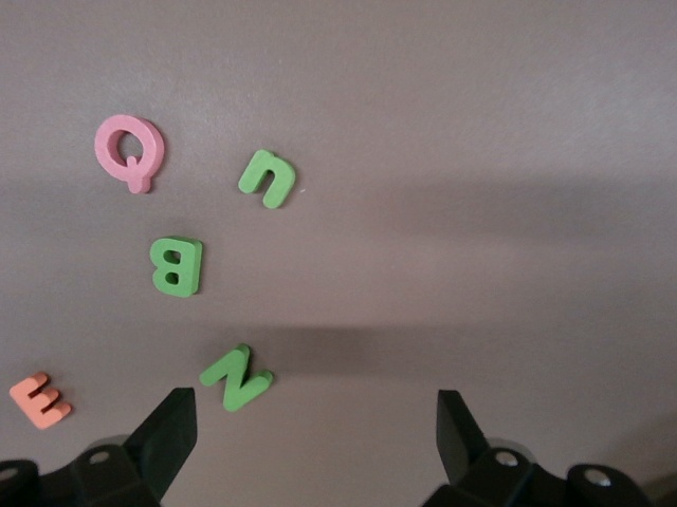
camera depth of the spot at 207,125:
209 millimeters.
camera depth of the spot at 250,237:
221 millimeters.
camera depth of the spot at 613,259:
215 millimeters.
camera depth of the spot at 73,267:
231 millimeters.
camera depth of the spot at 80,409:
253 millimeters.
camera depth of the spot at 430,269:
220 millimeters.
